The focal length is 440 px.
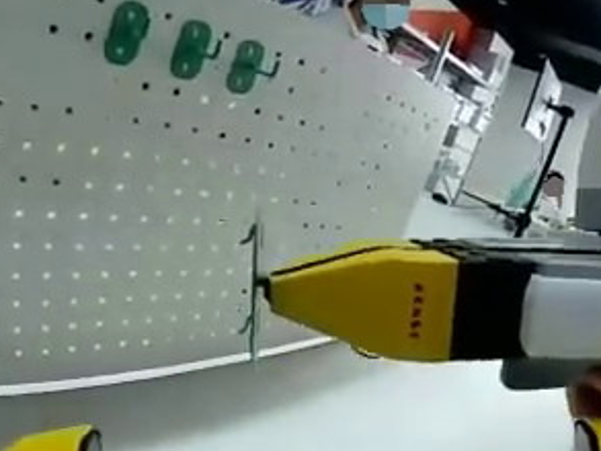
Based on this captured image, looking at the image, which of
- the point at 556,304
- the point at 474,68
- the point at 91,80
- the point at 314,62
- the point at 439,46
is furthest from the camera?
the point at 474,68

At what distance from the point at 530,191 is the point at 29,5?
7.528ft

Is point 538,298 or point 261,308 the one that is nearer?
point 538,298

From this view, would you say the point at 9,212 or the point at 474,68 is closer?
the point at 9,212

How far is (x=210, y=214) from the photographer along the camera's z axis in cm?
37.4

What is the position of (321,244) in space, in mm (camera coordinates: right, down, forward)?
(23, 22, 488)

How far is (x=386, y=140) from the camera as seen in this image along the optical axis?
0.48 metres

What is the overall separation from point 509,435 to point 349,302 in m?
0.54

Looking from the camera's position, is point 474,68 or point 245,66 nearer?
point 245,66

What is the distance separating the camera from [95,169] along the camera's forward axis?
11.40 inches

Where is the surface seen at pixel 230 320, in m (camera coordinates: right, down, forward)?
(-0.075, 0.102, 0.453)

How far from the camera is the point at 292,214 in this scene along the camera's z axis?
437 millimetres

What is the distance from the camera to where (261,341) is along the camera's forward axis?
50.3 centimetres

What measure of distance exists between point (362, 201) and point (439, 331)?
0.41m

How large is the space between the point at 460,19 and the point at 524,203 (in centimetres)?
310.1

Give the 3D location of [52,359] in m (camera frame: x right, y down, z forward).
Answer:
(-0.224, 0.119, 0.330)

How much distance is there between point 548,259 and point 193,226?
31.2 cm

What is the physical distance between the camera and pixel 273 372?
0.49 meters

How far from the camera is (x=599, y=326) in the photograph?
0.09 m

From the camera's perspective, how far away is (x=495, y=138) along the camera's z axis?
513.6cm

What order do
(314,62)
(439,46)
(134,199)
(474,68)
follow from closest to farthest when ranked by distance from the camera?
(134,199), (314,62), (439,46), (474,68)

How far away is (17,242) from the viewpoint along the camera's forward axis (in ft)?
0.89

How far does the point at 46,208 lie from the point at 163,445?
0.22 m
